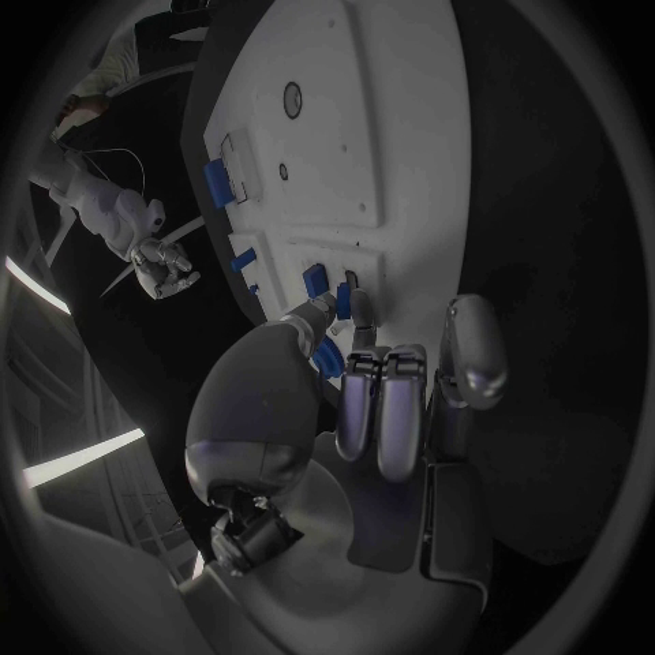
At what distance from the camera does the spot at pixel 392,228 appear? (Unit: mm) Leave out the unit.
104
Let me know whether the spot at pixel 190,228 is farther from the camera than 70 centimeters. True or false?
True
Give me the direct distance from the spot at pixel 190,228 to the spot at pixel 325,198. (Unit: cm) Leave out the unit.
163.0
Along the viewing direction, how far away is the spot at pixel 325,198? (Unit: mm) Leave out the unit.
119
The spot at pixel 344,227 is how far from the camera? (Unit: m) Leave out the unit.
0.132
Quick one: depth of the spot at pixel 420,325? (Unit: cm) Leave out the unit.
12.3
